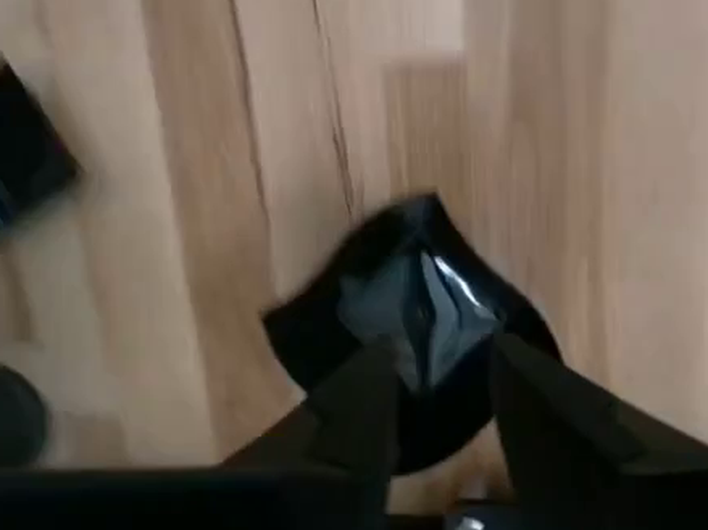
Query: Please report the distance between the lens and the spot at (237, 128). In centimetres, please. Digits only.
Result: 22.0
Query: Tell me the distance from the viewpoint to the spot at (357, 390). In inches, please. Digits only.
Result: 3.0
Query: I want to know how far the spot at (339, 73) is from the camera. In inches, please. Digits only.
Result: 8.1
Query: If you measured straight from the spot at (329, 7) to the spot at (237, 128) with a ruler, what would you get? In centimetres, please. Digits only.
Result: 6.0
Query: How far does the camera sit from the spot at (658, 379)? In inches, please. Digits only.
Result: 7.9
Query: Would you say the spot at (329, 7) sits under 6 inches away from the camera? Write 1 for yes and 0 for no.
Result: 0
